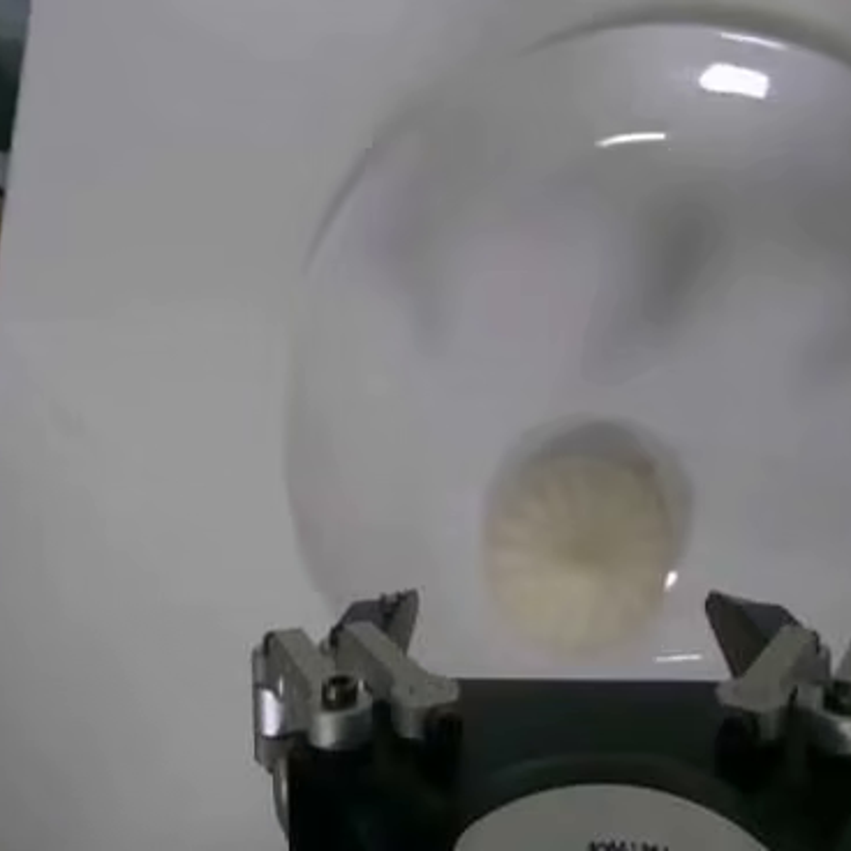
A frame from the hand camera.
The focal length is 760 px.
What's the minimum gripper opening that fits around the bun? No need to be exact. 83 millimetres.
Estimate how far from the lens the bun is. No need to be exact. 322 millimetres.
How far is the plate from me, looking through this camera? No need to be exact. 321 millimetres.
